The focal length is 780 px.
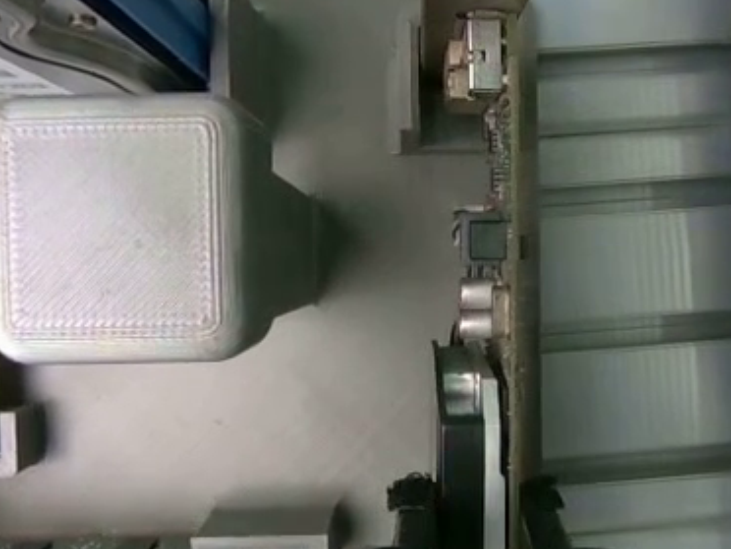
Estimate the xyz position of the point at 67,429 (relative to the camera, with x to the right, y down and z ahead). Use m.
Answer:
(-0.085, 0.044, 0.229)

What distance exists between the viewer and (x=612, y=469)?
224mm

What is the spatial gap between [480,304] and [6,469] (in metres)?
0.14

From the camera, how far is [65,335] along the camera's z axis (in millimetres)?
84

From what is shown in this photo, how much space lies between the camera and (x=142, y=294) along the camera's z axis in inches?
3.25

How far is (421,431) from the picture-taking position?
22.3 cm

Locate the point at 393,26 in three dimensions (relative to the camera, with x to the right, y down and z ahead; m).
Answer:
(0.008, -0.070, 0.220)

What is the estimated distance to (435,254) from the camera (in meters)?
0.22

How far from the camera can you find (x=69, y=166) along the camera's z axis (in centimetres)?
8.3

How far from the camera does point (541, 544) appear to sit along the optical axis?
0.12 m

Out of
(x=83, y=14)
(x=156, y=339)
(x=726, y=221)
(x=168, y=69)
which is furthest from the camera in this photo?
(x=726, y=221)

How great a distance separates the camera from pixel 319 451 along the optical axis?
22.5 cm

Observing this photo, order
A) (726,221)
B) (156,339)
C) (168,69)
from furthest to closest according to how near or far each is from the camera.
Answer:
(726,221) > (168,69) > (156,339)

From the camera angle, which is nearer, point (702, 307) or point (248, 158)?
point (248, 158)

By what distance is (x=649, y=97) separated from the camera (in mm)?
221

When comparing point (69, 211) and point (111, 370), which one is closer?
point (69, 211)

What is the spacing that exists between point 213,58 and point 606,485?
16.1 cm

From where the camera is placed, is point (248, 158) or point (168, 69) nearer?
point (248, 158)

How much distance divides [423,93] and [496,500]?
110 mm

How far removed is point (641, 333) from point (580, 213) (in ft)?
0.13

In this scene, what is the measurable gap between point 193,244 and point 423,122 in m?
0.14

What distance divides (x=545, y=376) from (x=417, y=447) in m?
0.04

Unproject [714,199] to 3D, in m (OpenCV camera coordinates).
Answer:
(0.103, -0.022, 0.220)
